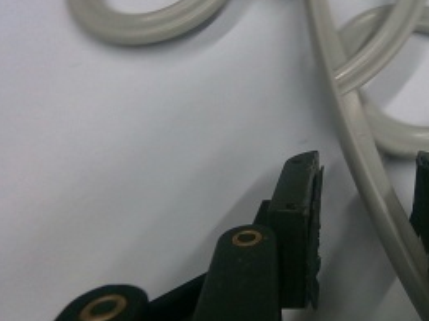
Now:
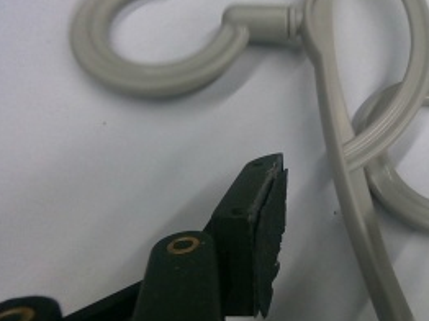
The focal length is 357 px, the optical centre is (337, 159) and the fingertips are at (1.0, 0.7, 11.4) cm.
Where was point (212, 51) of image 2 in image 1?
out of view
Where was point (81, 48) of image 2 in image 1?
[77, 7]
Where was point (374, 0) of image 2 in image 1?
out of view
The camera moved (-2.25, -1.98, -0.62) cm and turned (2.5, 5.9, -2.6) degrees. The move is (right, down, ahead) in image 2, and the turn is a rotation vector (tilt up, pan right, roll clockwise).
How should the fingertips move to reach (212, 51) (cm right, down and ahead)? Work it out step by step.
Same point in image 1: out of view, so can't triangulate
Depth by eye ≈ 14.6 cm
Right of the camera = (x − centre x) × depth ÷ focal length = (212 − 337) × 14.6 ÷ 357 = -5.1 cm
Down from the camera = (y − centre y) × depth ÷ focal length = (51 − 159) × 14.6 ÷ 357 = -4.4 cm
Offset = (right, down, depth) − fingertips = (-5.1, -4.4, 14.6) − (1.0, 0.7, 11.4) = (-6.1, -5.1, 3.2) cm
Between the fingers? no
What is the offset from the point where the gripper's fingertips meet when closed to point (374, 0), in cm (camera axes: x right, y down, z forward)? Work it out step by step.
Same point in image 1: out of view, so can't triangulate
Depth by eye ≈ 17.1 cm
Right of the camera = (x − centre x) × depth ÷ focal length = (374 − 337) × 17.1 ÷ 357 = 1.8 cm
Down from the camera = (y − centre y) × depth ÷ focal length = (0 − 159) × 17.1 ÷ 357 = -7.6 cm
Offset = (right, down, depth) − fingertips = (1.8, -7.6, 17.1) − (1.0, 0.7, 11.4) = (0.8, -8.3, 5.7) cm
Between the fingers? no
